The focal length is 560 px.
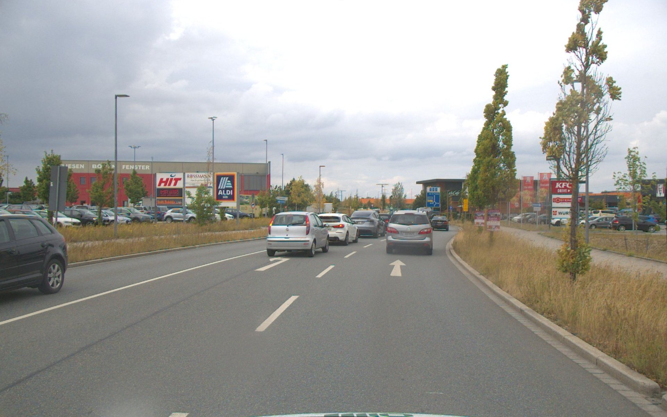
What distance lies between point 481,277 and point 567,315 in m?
5.08

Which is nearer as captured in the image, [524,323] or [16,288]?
[524,323]

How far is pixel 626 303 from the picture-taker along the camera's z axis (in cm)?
764

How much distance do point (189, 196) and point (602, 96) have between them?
33135 mm

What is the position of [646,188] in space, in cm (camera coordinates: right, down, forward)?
(1779, -93, 3243)

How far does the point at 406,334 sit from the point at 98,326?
396 centimetres

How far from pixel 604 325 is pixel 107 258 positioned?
15611 millimetres

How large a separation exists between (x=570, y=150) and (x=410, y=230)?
9398 mm

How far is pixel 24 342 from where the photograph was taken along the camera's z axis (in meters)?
6.40

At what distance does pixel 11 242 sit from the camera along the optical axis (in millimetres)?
9121

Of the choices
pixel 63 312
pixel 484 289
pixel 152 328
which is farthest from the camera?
pixel 484 289

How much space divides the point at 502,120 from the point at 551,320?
16254 millimetres

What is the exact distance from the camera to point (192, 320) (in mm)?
7667

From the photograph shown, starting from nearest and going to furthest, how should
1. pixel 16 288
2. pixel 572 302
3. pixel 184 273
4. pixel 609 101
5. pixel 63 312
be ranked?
pixel 572 302, pixel 63 312, pixel 16 288, pixel 609 101, pixel 184 273

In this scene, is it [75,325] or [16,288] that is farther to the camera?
[16,288]

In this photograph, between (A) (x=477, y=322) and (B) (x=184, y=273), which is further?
(B) (x=184, y=273)

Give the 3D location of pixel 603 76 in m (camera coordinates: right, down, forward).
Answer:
(5.06, -2.34, 10.72)

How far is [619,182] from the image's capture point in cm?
3289

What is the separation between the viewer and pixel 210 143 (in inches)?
1726

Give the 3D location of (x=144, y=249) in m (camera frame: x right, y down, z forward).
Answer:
(-7.37, 1.60, 21.25)

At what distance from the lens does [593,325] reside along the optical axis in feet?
22.9

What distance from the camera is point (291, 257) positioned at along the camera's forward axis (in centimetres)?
1869

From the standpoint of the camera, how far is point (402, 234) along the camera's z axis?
20461 mm
